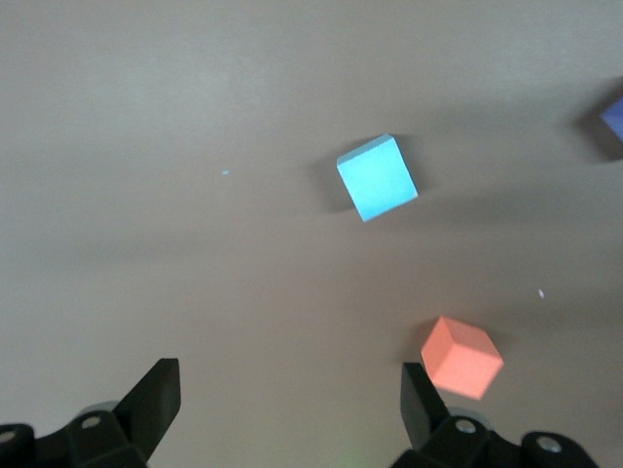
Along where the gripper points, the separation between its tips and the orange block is 25.1 cm.
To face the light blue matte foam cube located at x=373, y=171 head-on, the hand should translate 6.6 cm right and 10.8 cm up.
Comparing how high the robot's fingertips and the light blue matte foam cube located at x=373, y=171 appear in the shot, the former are lower.
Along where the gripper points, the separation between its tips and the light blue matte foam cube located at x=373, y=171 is 20.4 cm.
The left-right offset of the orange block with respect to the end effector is 17.5 cm right.
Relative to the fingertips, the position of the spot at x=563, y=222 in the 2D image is higher.
